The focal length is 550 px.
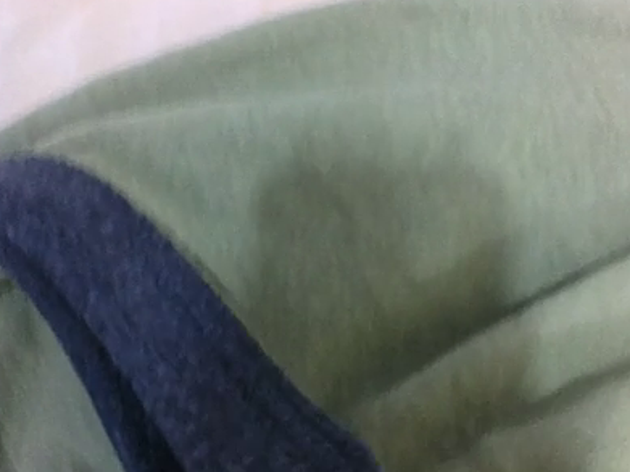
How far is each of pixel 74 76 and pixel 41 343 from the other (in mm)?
54

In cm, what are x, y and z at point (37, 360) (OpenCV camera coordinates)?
(-5.7, 2.4, 10.1)

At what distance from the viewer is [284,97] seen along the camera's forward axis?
9.7cm

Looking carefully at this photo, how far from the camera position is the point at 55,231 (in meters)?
0.090

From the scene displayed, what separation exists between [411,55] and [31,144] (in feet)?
0.257

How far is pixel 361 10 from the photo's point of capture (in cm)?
9.6

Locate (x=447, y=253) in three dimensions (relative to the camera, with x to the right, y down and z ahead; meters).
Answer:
(0.022, 0.003, 0.091)

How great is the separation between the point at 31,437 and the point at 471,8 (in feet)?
0.401

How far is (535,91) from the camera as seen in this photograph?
0.296 ft

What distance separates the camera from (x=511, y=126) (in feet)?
0.297

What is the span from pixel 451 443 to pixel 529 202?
1.71 inches

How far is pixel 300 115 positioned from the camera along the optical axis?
96mm

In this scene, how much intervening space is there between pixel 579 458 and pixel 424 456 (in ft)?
0.086

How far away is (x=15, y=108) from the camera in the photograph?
0.106 m

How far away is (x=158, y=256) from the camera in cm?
9.0

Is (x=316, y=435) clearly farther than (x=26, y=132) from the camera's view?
No

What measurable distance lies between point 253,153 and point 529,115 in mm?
49

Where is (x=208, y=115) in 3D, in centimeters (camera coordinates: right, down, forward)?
(-2.0, -2.2, 9.8)

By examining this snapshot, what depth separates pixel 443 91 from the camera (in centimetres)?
9.3
